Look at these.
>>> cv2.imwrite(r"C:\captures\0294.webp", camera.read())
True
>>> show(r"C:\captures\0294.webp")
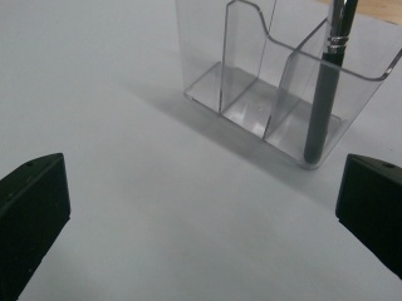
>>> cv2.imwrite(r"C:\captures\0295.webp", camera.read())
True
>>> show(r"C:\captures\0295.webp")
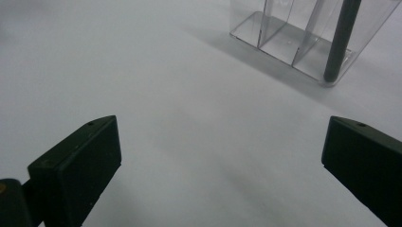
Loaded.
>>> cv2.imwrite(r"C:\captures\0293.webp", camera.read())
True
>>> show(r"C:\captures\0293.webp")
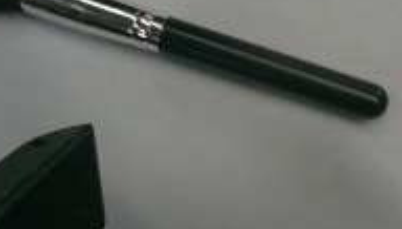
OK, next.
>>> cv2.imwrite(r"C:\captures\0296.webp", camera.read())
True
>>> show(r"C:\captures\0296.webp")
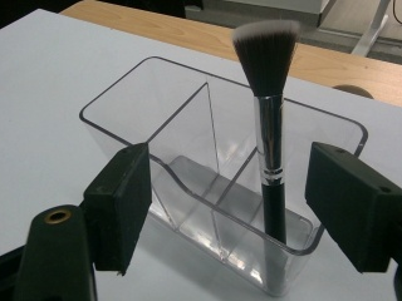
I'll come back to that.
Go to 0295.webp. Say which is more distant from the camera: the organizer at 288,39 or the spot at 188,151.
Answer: the organizer at 288,39
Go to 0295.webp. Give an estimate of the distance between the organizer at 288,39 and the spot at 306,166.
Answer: 0.124 meters
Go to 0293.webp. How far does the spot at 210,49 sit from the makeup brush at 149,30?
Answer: 0.020 meters
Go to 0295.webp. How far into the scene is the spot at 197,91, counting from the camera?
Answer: 0.207 meters
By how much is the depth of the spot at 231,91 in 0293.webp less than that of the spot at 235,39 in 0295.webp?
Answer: 0.086 meters
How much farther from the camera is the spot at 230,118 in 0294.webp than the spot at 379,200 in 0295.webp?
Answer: 0.151 meters
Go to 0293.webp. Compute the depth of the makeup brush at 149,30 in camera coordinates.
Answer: 0.147 meters
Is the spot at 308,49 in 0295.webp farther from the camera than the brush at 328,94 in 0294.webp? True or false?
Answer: true
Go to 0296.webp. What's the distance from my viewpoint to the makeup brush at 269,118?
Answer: 0.123 meters
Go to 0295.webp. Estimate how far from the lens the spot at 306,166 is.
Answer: 0.160 meters
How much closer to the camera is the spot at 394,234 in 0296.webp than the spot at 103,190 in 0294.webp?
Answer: 0.128 meters
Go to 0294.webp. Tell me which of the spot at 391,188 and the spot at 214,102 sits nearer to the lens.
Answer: the spot at 391,188
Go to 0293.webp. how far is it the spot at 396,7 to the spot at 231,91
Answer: 0.064 meters
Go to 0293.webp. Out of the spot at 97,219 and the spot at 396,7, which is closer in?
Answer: the spot at 97,219
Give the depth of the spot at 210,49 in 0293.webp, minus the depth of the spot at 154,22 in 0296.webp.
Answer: -0.312 meters
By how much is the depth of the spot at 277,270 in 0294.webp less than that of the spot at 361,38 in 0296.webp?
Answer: 1.277 meters
